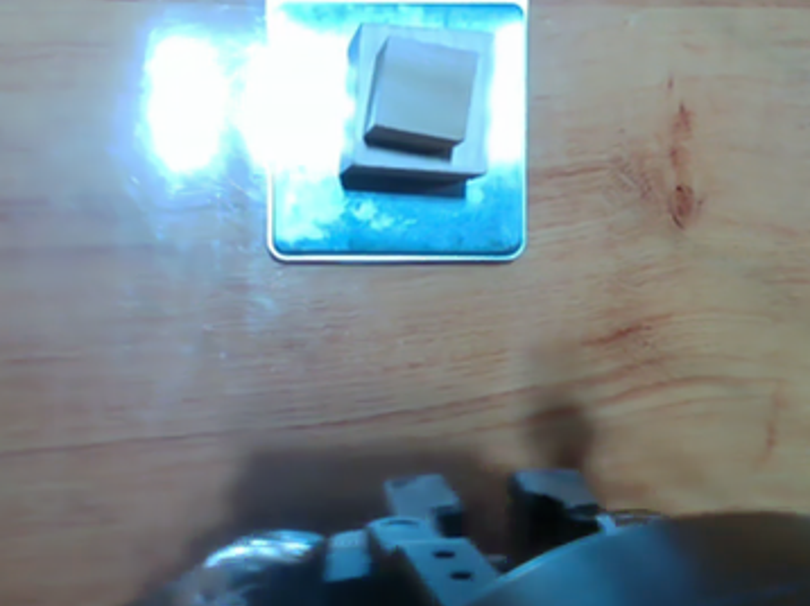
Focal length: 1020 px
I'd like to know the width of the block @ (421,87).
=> 32 millimetres.
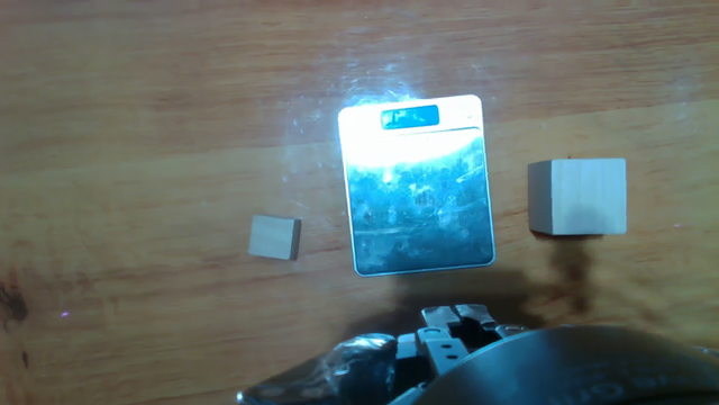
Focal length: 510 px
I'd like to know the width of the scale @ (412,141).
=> 104 millimetres.
